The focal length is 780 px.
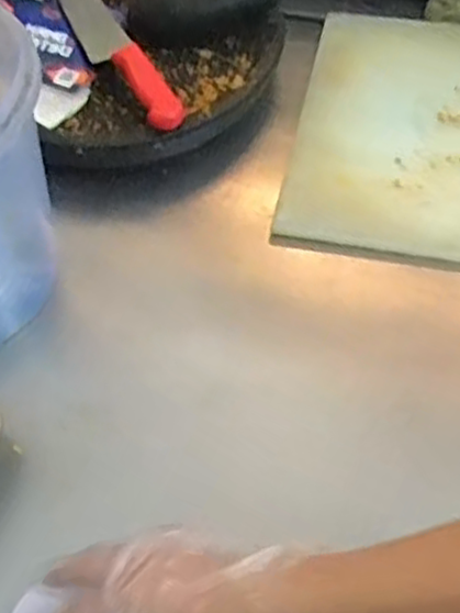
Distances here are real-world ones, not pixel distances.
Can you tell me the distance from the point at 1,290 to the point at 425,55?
0.536m

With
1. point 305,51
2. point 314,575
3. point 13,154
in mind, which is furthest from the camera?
point 305,51

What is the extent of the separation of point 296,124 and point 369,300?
233 mm

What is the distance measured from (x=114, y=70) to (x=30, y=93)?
0.278 metres

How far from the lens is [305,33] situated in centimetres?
96.8

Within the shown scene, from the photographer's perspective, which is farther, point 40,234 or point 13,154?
point 40,234

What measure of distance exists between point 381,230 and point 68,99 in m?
0.346

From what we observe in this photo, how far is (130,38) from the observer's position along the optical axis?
84.3 centimetres

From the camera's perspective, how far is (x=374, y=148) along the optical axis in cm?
82.4

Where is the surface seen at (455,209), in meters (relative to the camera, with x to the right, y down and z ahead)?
(0.216, -0.092, 0.782)

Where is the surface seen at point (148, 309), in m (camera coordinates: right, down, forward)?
(-0.079, 0.003, 0.756)

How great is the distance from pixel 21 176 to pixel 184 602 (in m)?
0.357

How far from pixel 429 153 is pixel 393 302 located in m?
0.179

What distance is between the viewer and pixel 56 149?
789 millimetres

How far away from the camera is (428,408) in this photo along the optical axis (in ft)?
2.273

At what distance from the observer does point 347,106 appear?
861 millimetres

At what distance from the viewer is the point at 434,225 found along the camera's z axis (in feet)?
2.522

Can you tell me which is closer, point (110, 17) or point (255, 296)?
point (255, 296)

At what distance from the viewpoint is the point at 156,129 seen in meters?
0.790

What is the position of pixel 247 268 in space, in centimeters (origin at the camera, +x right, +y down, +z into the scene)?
(1.7, -3.6, 77.2)

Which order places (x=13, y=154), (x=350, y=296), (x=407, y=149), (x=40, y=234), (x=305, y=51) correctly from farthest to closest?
(x=305, y=51), (x=407, y=149), (x=350, y=296), (x=40, y=234), (x=13, y=154)

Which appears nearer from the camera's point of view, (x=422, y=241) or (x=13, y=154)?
(x=13, y=154)

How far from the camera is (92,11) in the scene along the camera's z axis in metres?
0.897
